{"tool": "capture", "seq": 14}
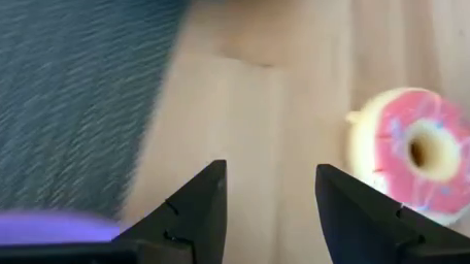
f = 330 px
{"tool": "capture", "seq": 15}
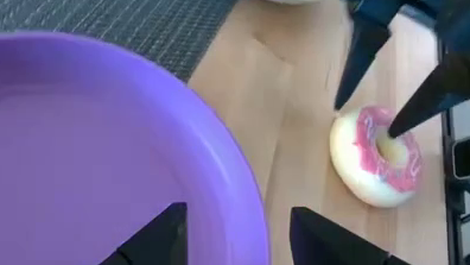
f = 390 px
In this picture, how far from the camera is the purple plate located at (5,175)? 0.172m.
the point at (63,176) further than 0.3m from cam Nope.
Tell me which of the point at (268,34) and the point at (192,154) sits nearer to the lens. The point at (192,154).
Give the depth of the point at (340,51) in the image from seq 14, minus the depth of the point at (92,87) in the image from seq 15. 0.053m.
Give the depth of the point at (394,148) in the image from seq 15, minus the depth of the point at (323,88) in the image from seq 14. 0.078m.
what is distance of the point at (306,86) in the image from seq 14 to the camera 0.241m.
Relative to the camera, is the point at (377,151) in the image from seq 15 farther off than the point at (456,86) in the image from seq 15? Yep.
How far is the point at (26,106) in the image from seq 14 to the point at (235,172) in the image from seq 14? 0.121m.
